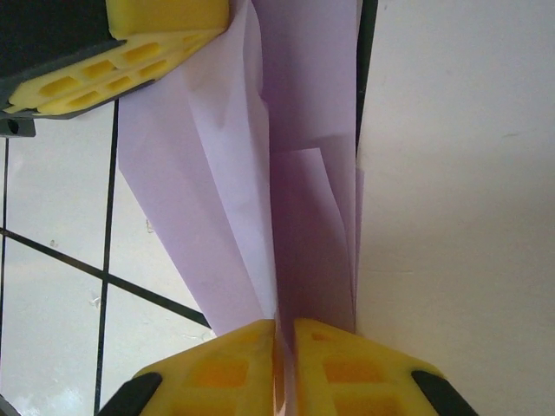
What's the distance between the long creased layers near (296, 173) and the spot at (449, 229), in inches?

Somewhere around 1.6 inches.

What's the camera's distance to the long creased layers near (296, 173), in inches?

That's 3.7 inches.

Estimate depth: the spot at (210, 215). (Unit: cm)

About 11.3 centimetres from the camera.

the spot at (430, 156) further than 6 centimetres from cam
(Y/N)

Y

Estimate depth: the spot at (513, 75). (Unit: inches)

2.7 inches from the camera.

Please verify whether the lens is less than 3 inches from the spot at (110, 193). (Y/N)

N

